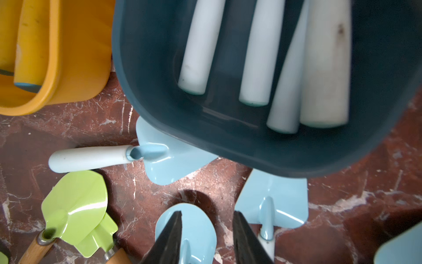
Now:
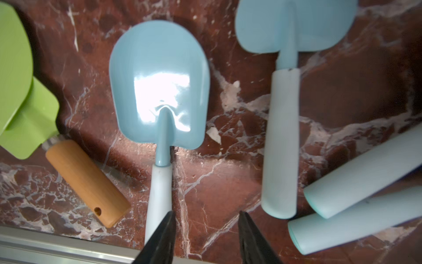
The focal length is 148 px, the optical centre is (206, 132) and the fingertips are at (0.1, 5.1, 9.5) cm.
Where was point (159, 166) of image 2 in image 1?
out of view
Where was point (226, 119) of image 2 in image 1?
[226, 250]
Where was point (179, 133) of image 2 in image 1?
[194, 259]
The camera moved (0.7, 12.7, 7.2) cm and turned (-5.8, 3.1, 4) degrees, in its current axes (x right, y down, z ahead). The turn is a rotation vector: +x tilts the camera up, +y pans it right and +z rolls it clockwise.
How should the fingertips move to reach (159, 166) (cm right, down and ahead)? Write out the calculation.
Same point in image 1: out of view, so can't triangulate
Estimated depth: about 12.7 cm
Right of the camera: about -4.0 cm
Down from the camera: about 2.7 cm
From the fingertips = (right, down, depth) - fingertips = (-4.0, 2.7, 12.7) - (0.1, 5.1, 9.5) = (-4.1, -2.4, 3.2) cm
Between the fingers? no
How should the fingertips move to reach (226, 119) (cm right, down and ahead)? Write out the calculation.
Same point in image 1: (226, 250)
Lens distortion: small, but non-square pixels can throw off triangulation
Estimated depth: about 12.8 cm
Right of the camera = (x - centre x) * depth / focal length = (226 - 206) * 12.8 / 148 = 1.7 cm
Down from the camera = (y - centre y) * depth / focal length = (119 - 132) * 12.8 / 148 = -1.1 cm
From the fingertips = (right, down, depth) - fingertips = (1.7, -1.1, 12.8) - (0.1, 5.1, 9.5) = (1.6, -6.2, 3.3) cm
Between the fingers? no
